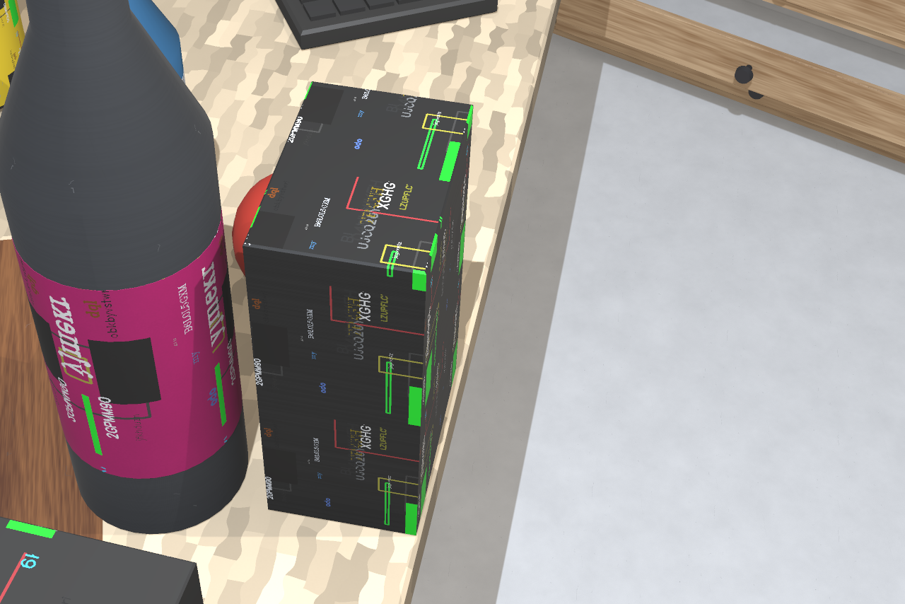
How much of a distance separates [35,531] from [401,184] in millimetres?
179

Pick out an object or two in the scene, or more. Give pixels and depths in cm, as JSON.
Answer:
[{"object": "box", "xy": [358, 302], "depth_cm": 48.8}]

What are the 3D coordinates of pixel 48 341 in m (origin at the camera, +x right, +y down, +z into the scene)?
(-0.152, 0.015, 0.510)

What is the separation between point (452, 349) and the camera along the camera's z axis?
2.039ft

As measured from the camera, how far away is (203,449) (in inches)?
21.91

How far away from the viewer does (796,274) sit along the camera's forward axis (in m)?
1.97

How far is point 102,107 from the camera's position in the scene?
436 millimetres

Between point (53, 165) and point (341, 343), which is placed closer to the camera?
point (53, 165)

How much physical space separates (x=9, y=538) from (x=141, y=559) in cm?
4.7

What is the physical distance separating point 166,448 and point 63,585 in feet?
0.32

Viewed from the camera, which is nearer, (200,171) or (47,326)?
(200,171)

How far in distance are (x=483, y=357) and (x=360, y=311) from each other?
1340mm

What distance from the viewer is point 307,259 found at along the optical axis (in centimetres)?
47.7

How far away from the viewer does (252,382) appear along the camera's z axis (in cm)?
64.4

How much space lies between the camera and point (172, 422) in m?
0.53

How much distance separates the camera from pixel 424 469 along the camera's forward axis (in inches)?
22.74

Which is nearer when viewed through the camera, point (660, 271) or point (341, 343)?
point (341, 343)

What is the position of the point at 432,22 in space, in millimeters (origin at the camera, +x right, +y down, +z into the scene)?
(-13, -175, 850)
